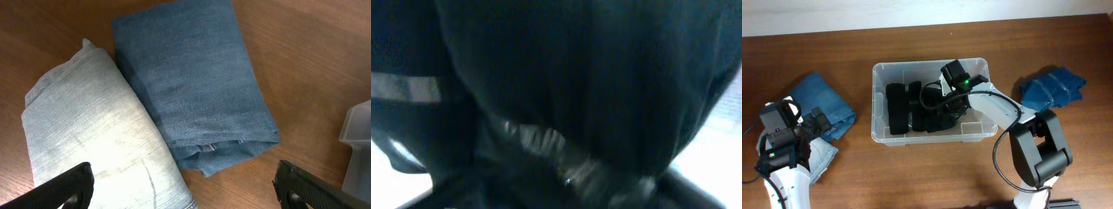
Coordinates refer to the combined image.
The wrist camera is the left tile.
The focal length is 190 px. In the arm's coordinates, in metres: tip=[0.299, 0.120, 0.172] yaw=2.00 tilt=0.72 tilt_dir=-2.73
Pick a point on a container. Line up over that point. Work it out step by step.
Container: at (356, 144)
Spot straight below the gripper: (183, 161)
Offset right in the picture ~ 0.243 m
Offset up in the picture ~ 0.024 m
Picture right, in the arm's axes = (cos(yaw), sin(yaw)) = (cos(2.00), sin(2.00)) = (-0.416, 0.909)
Picture up, in the arm's axes = (-sin(yaw), cos(yaw)) = (-0.909, -0.416)
Move = offset right * picture right + offset up * picture up = 0.243 * (-0.416, 0.909) + 0.024 * (-0.909, -0.416) = (-0.123, 0.211) m
Target = tip + move = (0.299, 0.120) + (-0.123, 0.211) = (0.176, 0.331) m
Distance to move = sqrt((-0.123)**2 + 0.211**2) = 0.244 m
Already lined up (within 0.02 m)? 0.244 >= 0.02, so no
